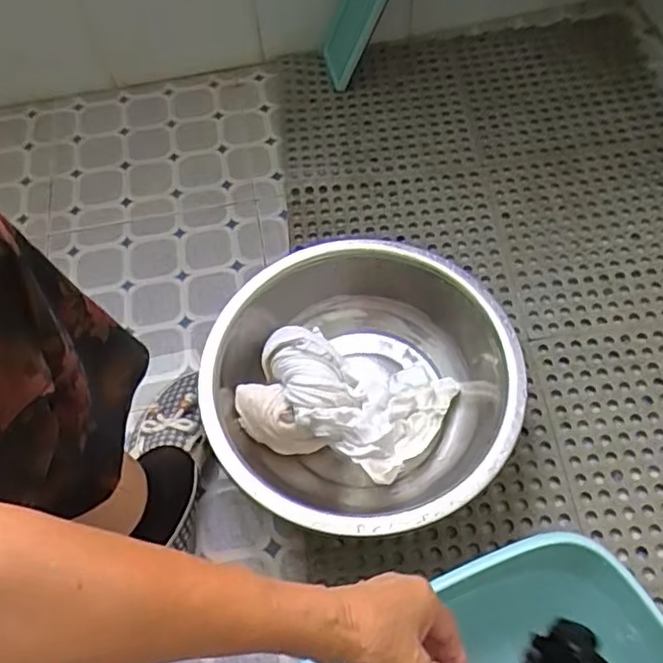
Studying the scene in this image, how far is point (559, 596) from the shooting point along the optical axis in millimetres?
544

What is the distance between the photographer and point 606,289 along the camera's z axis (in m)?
0.787

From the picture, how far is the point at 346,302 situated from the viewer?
0.736 metres

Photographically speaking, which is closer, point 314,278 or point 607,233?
point 314,278

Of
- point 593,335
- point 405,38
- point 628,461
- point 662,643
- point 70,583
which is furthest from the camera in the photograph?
point 405,38

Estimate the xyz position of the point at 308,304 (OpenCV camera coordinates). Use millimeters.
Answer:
(-27, -32, 730)

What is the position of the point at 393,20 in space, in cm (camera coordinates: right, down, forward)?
(9.2, -46.5, 93.7)

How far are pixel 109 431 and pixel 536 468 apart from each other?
1.475 feet

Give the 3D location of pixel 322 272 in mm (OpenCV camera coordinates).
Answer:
(-11, -68, 728)

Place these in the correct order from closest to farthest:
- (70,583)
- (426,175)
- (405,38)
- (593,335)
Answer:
(70,583)
(593,335)
(426,175)
(405,38)

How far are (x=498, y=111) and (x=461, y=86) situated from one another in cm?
7.9

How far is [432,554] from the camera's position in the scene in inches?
25.69

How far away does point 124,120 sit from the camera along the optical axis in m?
1.041

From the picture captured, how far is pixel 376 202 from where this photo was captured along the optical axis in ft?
2.918

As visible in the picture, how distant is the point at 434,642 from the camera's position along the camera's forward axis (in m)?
0.445

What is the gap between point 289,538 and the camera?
26.88 inches

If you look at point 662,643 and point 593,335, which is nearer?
point 662,643

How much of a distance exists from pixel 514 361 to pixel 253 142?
0.544 m

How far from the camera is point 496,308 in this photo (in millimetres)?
668

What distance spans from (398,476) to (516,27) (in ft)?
2.554

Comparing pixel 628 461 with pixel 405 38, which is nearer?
pixel 628 461

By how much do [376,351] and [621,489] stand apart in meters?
0.306

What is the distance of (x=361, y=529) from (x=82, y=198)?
0.681m
